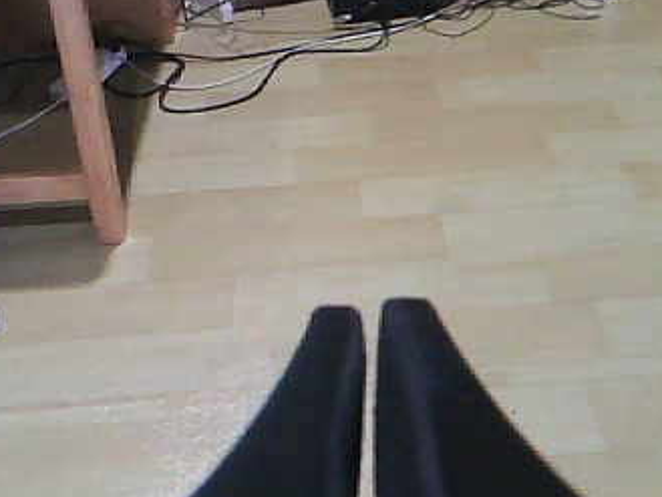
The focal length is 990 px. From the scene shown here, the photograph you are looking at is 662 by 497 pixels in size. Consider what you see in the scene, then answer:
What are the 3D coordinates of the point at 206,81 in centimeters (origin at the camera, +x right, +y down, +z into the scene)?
(-26.8, -35.6, 211.1)

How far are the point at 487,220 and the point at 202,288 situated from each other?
483 millimetres

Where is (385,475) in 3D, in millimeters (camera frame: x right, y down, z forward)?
(6, 24, 109)

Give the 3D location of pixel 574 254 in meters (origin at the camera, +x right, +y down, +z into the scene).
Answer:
(0.386, 0.010, 1.579)

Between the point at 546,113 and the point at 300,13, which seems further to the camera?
the point at 300,13

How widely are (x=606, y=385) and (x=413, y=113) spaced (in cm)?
77.7

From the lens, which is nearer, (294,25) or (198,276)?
(198,276)

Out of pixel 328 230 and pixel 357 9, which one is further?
pixel 357 9

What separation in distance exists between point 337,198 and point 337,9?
0.736 meters

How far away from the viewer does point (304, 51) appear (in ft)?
7.247

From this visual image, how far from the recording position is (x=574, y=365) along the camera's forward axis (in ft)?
4.553

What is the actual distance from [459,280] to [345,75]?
0.719 metres

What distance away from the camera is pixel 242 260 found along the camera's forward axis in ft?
5.283

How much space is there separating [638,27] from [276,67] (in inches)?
33.22

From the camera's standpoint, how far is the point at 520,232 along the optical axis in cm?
163.1

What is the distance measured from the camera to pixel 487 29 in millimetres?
2257

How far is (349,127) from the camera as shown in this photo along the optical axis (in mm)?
1925

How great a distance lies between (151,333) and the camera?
1486mm

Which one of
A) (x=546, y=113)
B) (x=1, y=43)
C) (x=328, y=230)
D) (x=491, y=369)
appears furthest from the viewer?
(x=1, y=43)

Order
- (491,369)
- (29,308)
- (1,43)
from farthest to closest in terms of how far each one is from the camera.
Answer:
1. (1,43)
2. (29,308)
3. (491,369)

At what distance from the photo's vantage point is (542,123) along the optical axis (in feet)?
6.250

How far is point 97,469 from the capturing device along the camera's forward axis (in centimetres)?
129.9

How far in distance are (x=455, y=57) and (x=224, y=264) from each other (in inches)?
32.71
